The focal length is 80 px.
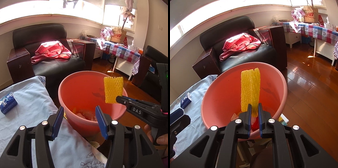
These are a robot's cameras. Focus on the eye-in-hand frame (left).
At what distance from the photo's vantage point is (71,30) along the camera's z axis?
4.368 feet

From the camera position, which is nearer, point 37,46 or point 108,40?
point 37,46

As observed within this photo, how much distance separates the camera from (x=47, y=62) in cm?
71.3

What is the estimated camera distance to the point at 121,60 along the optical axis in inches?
51.38

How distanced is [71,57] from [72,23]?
0.950 meters

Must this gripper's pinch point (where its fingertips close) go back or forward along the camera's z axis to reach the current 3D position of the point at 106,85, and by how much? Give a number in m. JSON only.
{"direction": "forward", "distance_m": 0.104}

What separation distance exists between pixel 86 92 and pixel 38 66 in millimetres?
532

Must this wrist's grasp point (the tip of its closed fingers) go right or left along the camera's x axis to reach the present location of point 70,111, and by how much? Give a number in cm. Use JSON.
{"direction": "left", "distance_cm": 2.5}

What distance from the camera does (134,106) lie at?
0.116 metres

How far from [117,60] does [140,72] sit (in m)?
0.490

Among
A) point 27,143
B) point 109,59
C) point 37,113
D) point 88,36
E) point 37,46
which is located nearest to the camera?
point 27,143

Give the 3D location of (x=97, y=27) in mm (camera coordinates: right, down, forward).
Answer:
(374, -1514, 1747)

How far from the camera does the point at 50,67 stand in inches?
25.63

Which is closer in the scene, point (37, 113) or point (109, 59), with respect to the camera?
point (37, 113)

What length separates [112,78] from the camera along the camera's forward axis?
22.6 cm

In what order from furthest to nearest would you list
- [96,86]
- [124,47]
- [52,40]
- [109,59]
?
[109,59] > [124,47] > [52,40] > [96,86]

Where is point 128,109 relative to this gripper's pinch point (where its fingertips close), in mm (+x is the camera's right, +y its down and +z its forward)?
(92, 7, 2)

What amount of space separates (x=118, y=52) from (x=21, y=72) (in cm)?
138.9

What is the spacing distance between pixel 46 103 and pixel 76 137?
135mm

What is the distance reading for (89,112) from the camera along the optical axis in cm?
40.6

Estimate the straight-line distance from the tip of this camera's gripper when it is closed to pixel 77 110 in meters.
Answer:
0.292

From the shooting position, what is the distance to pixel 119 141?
48mm

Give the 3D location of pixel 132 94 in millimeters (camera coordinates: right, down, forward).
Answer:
(743, 142, 1058)

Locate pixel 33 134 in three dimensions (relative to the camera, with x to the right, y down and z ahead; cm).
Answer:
(-5.0, 5.1, 5.6)

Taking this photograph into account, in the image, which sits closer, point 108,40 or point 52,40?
point 52,40

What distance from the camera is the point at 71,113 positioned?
0.168 metres

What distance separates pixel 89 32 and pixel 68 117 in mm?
2045
